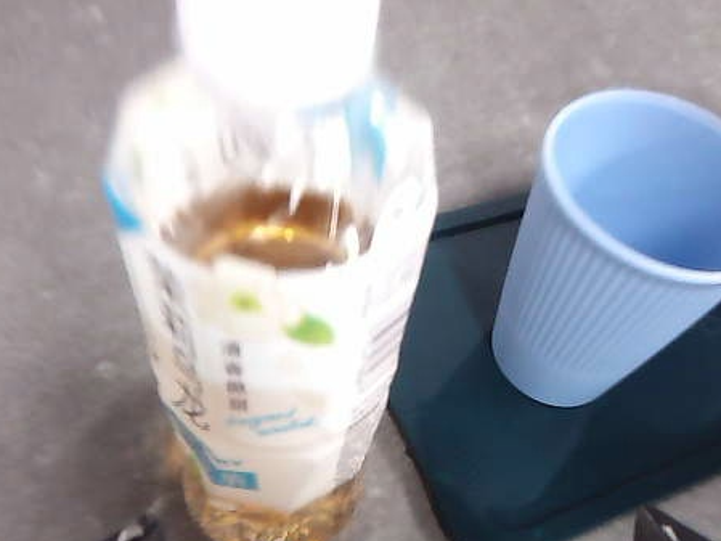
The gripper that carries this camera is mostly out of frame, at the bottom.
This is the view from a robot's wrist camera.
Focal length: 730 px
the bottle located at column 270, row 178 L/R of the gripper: Left.
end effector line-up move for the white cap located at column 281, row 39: Left 2 cm and up 8 cm.
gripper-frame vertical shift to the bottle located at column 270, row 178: Up 6 cm.
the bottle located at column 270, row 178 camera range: 12 cm.
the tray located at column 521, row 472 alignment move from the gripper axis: Right 5 cm and down 8 cm.
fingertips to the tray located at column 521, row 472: 18 cm.
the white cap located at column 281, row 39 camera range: 10 cm.
